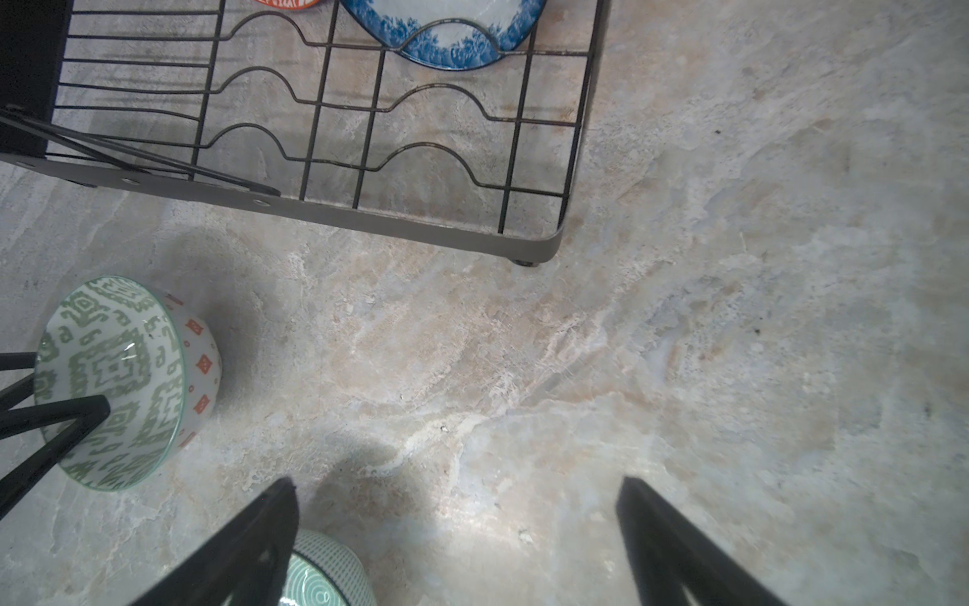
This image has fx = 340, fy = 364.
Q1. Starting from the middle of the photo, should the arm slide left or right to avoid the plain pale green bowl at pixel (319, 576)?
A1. right

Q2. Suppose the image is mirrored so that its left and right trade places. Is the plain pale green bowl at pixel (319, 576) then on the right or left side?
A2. right

